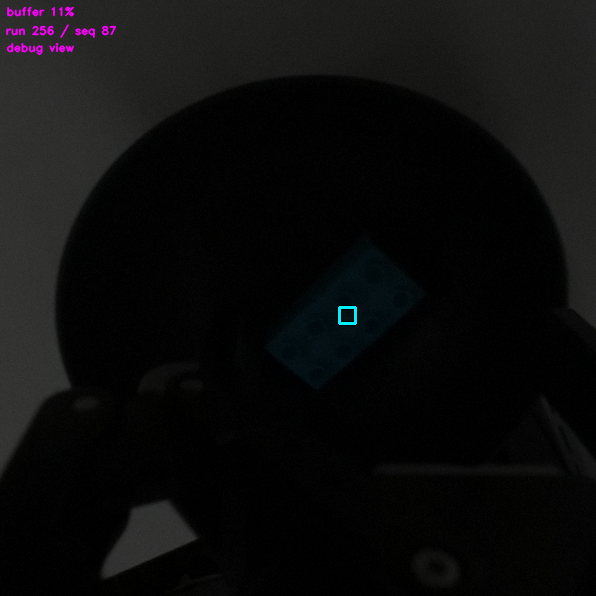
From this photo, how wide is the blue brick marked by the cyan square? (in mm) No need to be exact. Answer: 33 millimeters.
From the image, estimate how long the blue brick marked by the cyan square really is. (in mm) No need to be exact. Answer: 60 millimeters.
